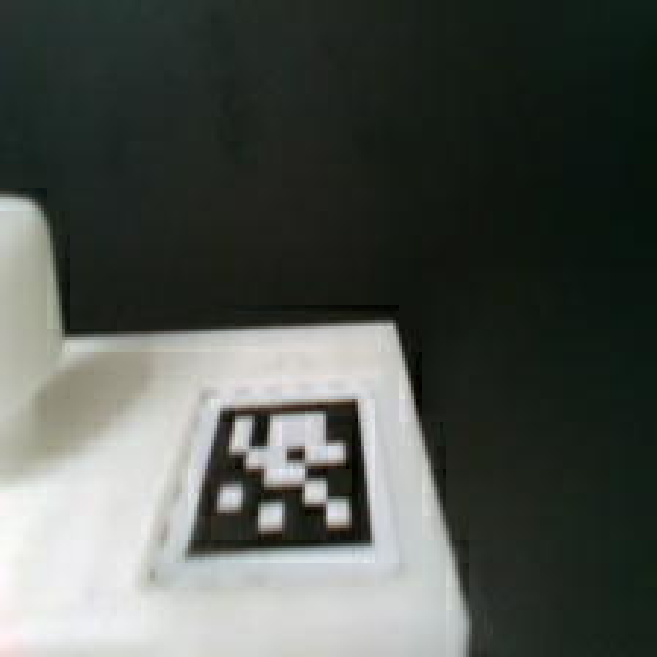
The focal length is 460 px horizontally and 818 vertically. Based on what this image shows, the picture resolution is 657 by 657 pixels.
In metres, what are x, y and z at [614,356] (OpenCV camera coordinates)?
(0.061, 0.004, 0.101)

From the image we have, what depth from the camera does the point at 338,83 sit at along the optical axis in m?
0.094

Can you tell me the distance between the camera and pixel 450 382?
0.103m

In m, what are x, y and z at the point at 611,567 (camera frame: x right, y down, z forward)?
(0.065, 0.032, 0.109)

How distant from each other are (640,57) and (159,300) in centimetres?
10.3

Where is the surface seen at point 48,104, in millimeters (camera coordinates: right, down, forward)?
(-58, -25, 95)

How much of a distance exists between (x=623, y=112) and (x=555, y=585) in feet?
0.200

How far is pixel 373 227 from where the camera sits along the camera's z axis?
0.321 feet

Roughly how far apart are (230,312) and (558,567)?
0.083 m

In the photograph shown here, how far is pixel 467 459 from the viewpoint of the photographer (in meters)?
0.105

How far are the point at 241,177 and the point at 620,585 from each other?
10.2 cm

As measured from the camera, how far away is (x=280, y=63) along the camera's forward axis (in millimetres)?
93

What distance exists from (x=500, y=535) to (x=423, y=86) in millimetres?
60

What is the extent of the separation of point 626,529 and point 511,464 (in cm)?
2.9

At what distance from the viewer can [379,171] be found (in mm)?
96

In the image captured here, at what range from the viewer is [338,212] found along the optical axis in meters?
0.098

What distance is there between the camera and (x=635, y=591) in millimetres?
109

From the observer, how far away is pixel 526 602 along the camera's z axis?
0.110m
